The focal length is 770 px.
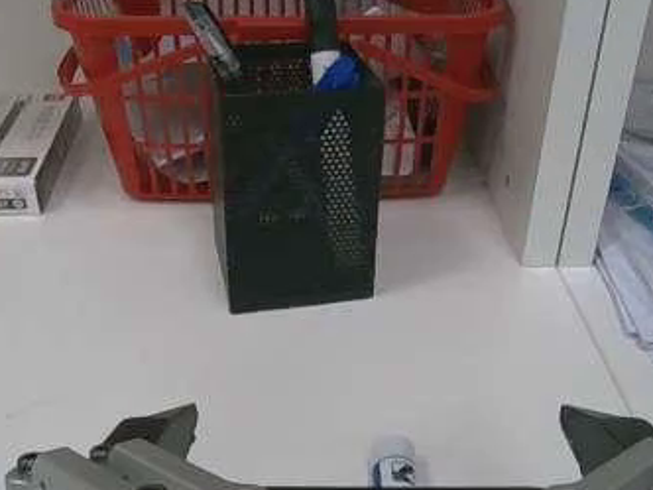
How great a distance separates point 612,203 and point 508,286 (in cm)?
9.0

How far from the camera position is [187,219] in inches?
17.61

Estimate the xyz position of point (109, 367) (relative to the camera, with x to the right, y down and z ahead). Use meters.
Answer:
(-0.094, 0.053, 0.336)

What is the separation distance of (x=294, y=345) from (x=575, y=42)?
18.7 centimetres

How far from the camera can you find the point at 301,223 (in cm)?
34.9

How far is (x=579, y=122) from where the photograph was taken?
1.196ft

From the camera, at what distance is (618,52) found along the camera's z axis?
0.34m

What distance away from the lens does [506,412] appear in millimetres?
315

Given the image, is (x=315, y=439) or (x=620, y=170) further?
(x=620, y=170)

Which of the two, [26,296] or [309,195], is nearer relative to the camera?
[309,195]

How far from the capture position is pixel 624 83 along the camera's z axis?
0.35 meters

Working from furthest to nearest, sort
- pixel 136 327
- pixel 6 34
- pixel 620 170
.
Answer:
pixel 6 34 > pixel 620 170 > pixel 136 327

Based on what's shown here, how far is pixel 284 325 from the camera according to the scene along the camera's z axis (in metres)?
0.36

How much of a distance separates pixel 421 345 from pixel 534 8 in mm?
177

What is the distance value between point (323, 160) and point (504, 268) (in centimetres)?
13.2

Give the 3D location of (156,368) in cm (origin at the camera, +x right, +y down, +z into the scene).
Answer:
(-7.4, 5.4, 33.5)

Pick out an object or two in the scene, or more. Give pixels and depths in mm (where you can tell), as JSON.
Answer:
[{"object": "black mesh pen holder", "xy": [297, 172]}, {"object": "red basket", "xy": [280, 34], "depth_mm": 382}, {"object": "blue pen", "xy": [394, 463], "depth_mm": 271}]

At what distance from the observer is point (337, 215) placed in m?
0.35
